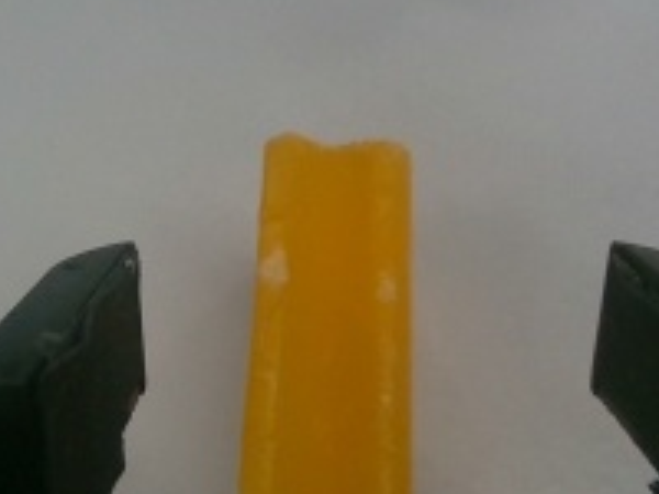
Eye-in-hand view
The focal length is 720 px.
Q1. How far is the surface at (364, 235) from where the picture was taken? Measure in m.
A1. The surface at (364, 235) sits about 0.129 metres away.

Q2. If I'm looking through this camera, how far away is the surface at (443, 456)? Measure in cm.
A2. Somewhere near 18.1 centimetres.

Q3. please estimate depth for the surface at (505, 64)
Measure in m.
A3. Looks like 0.220 metres.

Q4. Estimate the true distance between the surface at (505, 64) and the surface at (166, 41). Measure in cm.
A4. My estimate is 10.5 centimetres.

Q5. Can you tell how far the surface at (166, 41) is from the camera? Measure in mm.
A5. It's 223 millimetres away.

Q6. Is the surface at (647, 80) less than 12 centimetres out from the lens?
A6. no

